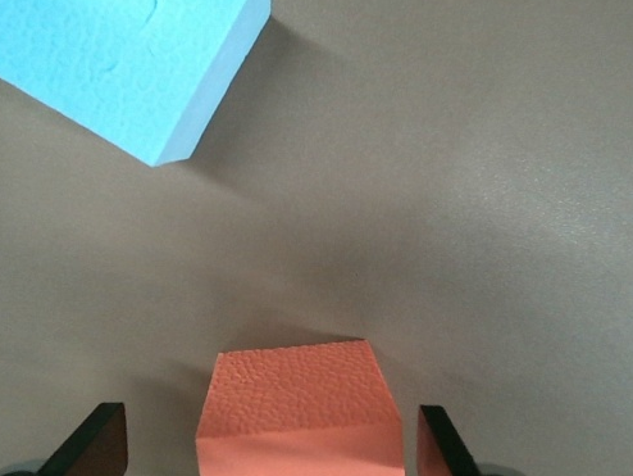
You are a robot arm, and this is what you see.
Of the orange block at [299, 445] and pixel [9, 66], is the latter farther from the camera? no
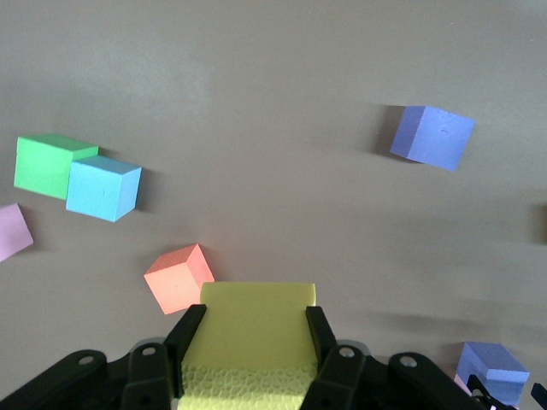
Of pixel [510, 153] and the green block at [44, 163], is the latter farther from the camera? no
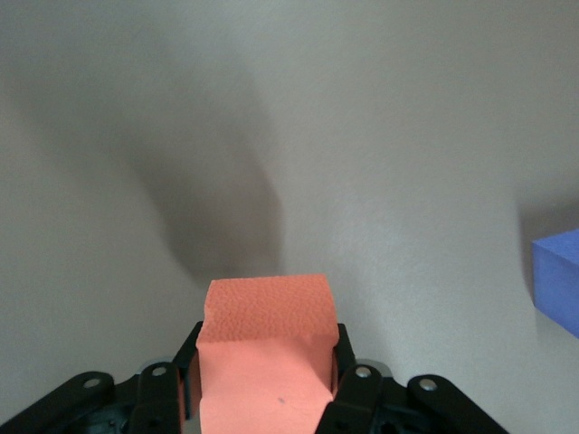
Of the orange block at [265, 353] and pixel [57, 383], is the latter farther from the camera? yes
